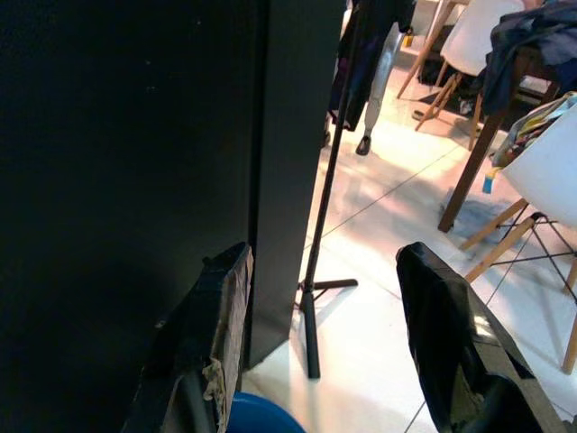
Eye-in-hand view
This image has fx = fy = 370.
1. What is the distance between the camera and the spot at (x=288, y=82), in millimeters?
About 505 millimeters
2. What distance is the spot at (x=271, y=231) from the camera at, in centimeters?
About 66.4 centimeters
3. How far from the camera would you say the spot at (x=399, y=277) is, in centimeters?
About 10.6 centimeters
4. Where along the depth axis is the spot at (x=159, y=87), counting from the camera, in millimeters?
About 358 millimeters
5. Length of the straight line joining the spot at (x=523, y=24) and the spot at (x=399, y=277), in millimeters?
About 1221 millimeters
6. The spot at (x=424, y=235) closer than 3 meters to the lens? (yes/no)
Yes
